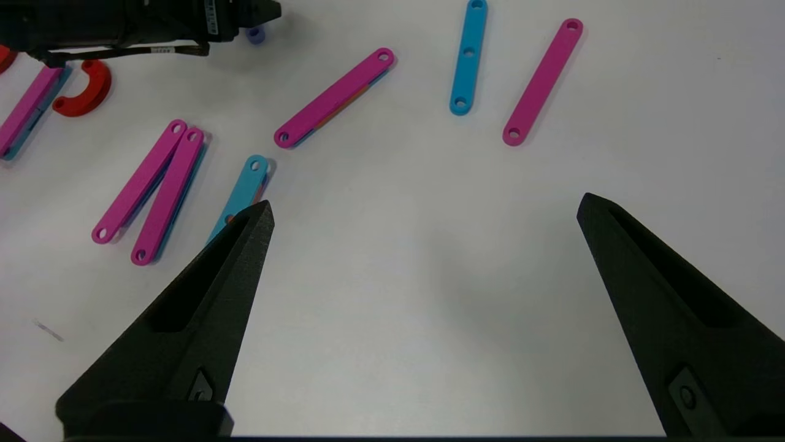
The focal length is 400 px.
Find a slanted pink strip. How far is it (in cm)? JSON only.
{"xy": [334, 97], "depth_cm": 34.4}
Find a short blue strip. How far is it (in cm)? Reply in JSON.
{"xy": [468, 56], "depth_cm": 34.1}
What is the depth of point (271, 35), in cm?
39.2
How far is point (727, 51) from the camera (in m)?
0.312
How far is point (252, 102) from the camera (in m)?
0.372
